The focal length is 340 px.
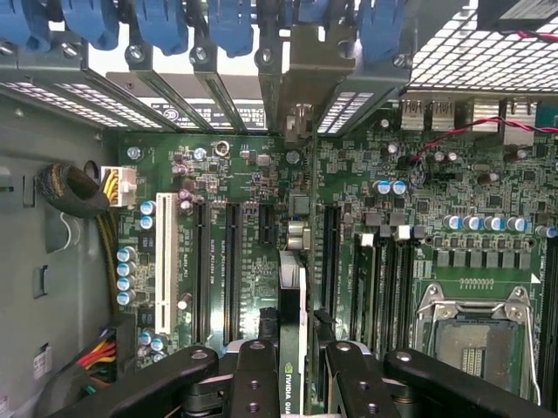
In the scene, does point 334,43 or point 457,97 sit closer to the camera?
point 334,43

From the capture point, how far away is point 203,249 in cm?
21.8

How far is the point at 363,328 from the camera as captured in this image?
22.0 centimetres

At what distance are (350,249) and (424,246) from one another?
47mm

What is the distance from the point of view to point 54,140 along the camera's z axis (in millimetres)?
166

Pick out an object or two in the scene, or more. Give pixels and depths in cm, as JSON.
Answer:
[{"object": "blue latches", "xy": [166, 22], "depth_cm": 9.3}, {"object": "gpu", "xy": [292, 331], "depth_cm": 13.5}]

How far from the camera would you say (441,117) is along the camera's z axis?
0.198 metres

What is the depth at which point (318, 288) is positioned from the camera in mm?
218

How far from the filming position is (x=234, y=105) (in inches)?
6.02

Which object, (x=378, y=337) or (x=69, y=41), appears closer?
(x=69, y=41)

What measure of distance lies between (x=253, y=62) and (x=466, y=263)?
0.609ft

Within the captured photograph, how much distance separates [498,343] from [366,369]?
0.181 m

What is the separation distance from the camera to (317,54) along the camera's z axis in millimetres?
103

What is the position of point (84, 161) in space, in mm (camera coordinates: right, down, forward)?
(-109, -29, 192)

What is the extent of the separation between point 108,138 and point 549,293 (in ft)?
0.971

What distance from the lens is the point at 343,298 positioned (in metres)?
0.220

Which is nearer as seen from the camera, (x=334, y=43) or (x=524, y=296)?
(x=334, y=43)

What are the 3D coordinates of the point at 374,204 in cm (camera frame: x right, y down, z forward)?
(6.1, -0.6, 21.7)
